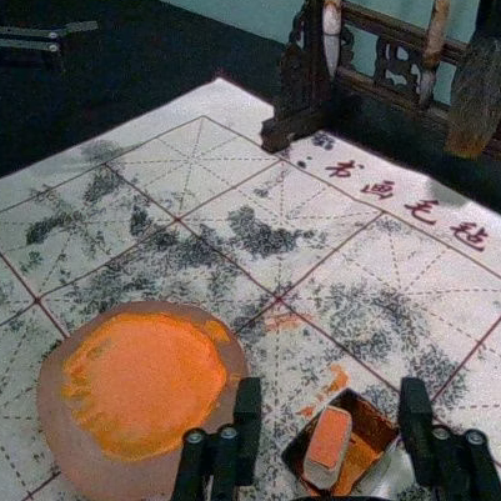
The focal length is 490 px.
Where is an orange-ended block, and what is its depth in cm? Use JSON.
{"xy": [329, 440], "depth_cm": 14.7}
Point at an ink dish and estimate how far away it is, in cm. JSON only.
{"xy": [150, 381], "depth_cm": 22.7}
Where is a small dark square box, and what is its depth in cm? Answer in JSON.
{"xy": [370, 427], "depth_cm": 19.3}
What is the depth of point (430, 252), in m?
0.304
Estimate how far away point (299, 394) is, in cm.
24.1
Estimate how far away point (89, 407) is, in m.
0.220
